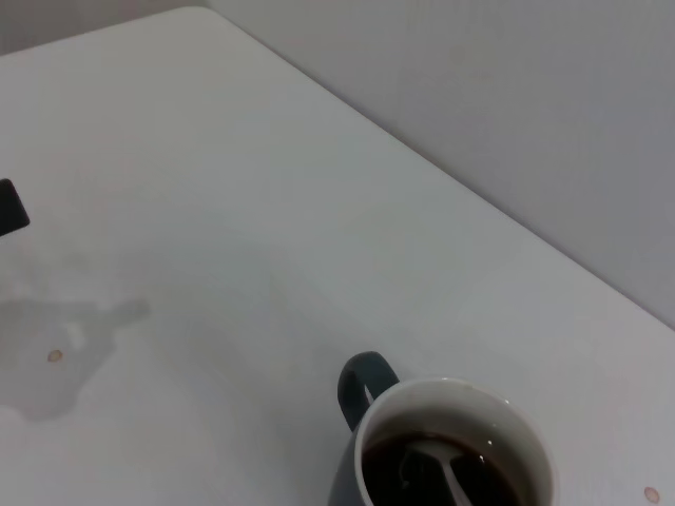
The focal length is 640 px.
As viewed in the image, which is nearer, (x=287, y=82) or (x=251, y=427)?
(x=251, y=427)

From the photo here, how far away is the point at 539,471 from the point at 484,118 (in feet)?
0.883

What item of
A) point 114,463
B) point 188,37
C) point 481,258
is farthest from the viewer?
point 188,37

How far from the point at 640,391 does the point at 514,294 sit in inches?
3.69

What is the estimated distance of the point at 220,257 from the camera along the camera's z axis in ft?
1.388

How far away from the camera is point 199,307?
0.393m

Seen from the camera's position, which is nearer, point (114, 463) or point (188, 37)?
point (114, 463)

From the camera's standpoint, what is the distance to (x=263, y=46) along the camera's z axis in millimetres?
618

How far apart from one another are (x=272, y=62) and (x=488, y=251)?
0.289 m

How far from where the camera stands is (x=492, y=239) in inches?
18.02

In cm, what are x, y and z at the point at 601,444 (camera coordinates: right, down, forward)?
(14.1, 10.5, 35.5)

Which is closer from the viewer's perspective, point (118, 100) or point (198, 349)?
point (198, 349)

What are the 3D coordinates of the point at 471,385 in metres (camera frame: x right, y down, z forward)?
(0.054, 0.055, 0.271)

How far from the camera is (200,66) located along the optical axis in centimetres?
58.5

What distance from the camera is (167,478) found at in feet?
1.041

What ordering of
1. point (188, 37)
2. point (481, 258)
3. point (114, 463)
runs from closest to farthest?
point (114, 463)
point (481, 258)
point (188, 37)

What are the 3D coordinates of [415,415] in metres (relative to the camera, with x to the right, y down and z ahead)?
(0.032, 0.073, 0.288)

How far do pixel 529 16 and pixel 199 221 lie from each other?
0.251m

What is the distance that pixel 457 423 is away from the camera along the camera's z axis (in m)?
0.287

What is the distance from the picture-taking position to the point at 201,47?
0.608 meters

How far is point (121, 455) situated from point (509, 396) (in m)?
0.213

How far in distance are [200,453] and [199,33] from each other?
442mm

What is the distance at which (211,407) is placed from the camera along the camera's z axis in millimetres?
346
